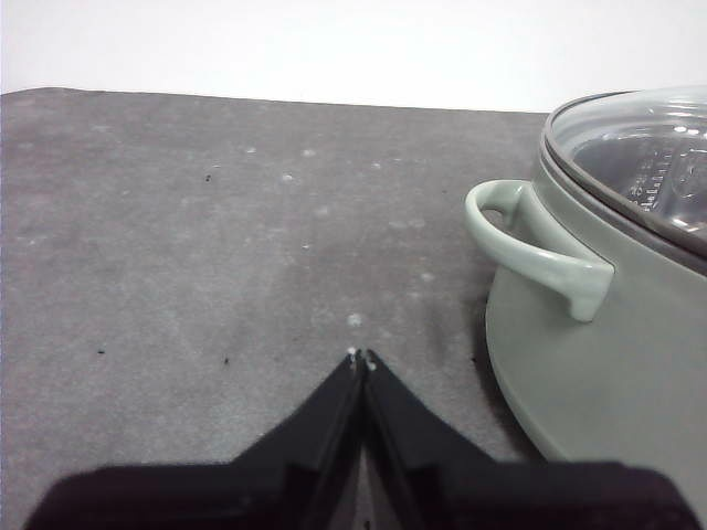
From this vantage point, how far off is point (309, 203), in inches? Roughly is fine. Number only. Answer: 18
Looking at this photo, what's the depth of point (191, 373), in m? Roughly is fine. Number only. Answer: 0.28
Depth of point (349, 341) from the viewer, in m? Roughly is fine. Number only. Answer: 0.31
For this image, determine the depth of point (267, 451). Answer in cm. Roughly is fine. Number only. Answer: 8
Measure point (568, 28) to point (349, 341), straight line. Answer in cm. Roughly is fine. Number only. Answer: 59
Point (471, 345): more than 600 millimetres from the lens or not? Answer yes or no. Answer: No
